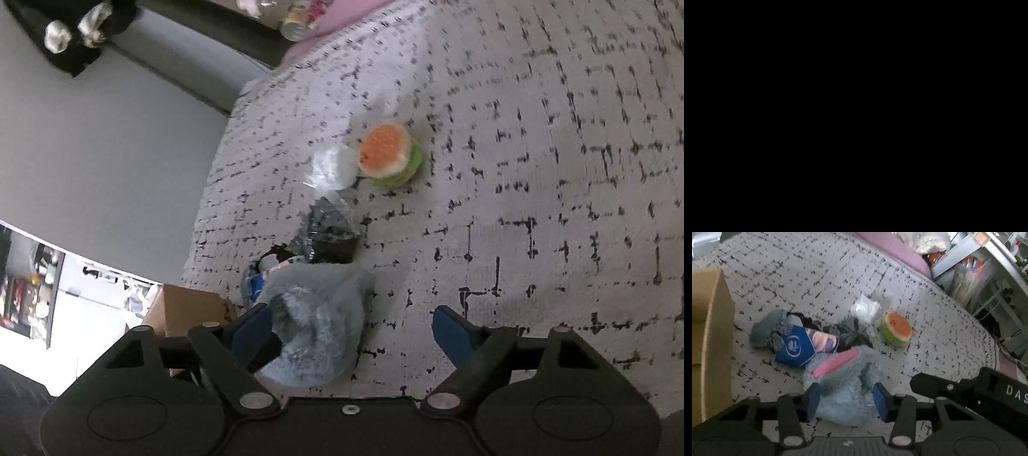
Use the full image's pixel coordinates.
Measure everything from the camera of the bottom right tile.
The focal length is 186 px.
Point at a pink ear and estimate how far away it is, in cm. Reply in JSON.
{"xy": [834, 363], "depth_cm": 17.3}
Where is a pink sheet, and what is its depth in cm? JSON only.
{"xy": [887, 243], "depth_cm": 51.3}
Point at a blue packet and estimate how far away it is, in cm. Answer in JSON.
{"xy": [794, 348], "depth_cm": 21.7}
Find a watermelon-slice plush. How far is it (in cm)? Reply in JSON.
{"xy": [896, 328], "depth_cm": 28.8}
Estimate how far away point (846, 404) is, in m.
0.162
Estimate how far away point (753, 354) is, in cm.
22.3
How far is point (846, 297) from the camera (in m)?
0.330
